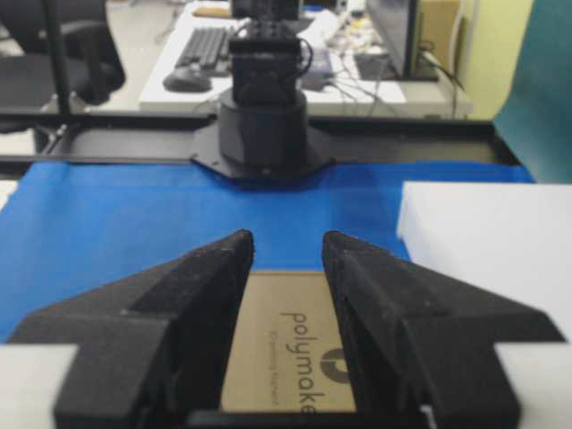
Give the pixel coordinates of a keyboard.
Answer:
[203,44]

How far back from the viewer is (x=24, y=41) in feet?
5.632

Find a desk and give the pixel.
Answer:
(375, 92)

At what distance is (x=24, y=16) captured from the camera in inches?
66.11

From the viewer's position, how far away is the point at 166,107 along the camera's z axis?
0.978 metres

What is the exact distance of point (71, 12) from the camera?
64.11 inches

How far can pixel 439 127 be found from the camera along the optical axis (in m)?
0.744
